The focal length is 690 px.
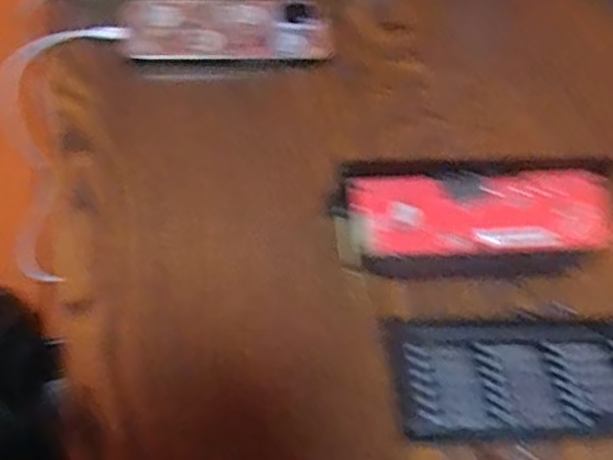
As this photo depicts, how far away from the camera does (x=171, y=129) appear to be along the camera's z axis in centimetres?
44.3

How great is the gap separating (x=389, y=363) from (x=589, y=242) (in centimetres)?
12.5

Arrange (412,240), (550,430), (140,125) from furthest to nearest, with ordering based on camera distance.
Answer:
1. (140,125)
2. (412,240)
3. (550,430)

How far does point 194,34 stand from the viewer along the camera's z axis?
48.4 cm

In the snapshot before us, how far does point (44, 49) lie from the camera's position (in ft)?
1.562

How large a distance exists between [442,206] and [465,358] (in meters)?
0.078

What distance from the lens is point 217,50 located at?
48.0 cm

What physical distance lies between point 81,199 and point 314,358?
0.168 m

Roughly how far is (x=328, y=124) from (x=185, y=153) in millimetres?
95

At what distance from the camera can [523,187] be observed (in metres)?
0.370

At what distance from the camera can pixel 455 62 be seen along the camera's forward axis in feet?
1.663

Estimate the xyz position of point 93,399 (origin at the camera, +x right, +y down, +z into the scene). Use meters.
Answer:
(-0.101, 0.080, 0.325)

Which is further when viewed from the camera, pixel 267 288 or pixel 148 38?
pixel 148 38

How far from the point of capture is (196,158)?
42.4 centimetres

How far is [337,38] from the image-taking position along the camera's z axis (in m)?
0.498

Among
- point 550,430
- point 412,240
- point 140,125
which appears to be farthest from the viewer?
point 140,125

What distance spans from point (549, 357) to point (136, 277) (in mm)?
213

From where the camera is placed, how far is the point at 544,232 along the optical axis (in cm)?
36.5

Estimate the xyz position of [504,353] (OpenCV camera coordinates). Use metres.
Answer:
(0.096, 0.060, 0.343)

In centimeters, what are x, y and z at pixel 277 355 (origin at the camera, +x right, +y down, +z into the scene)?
(-1.5, 6.2, 34.6)

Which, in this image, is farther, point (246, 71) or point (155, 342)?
point (246, 71)

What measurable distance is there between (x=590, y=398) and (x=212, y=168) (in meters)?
0.238
